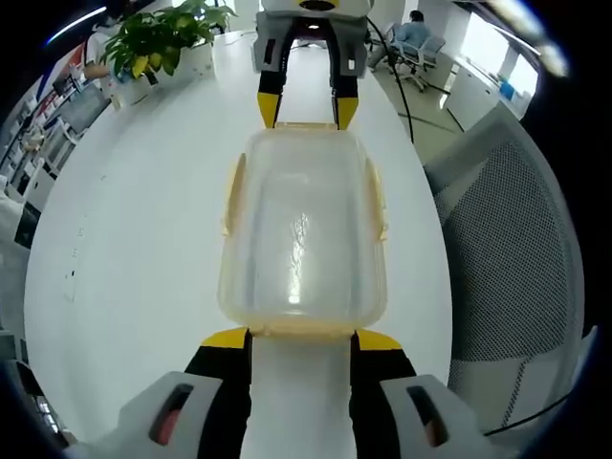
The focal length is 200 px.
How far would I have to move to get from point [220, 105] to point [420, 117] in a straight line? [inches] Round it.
84
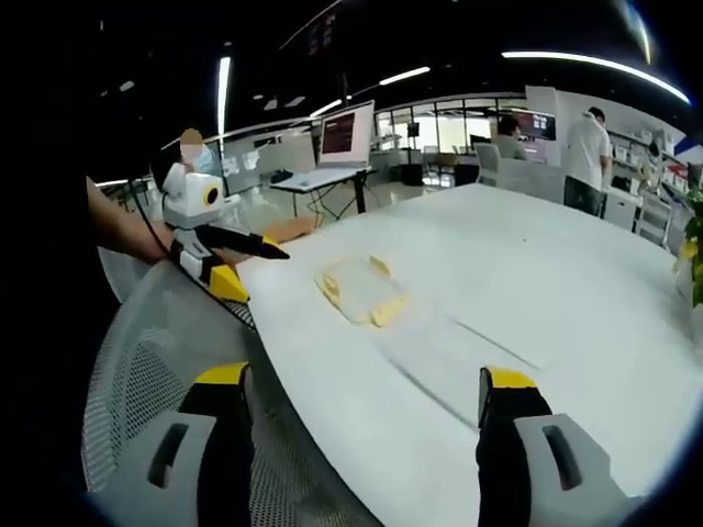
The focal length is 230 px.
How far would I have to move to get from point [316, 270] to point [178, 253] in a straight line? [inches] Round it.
12
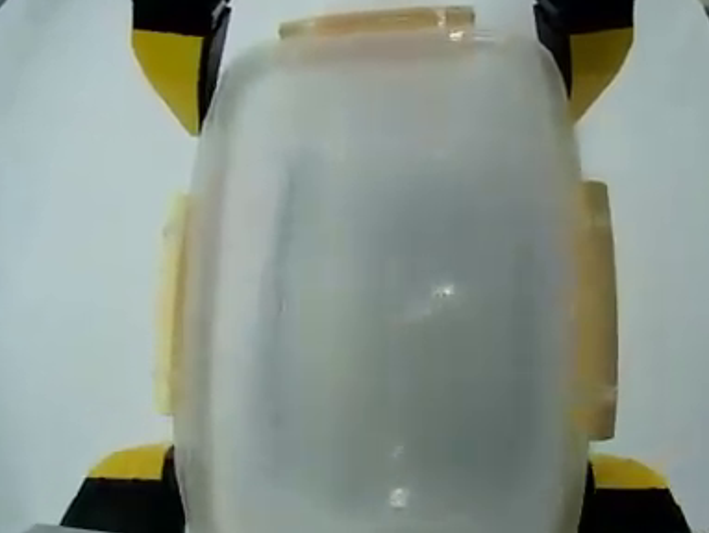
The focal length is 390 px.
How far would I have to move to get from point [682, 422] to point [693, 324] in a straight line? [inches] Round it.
2
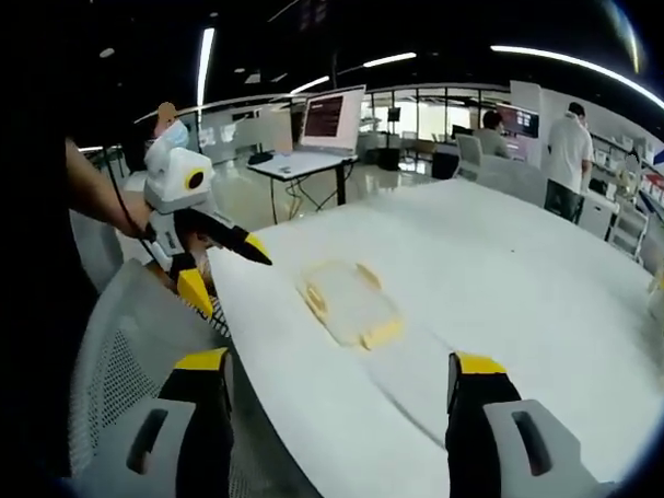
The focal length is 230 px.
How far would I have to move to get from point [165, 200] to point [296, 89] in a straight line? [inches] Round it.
253
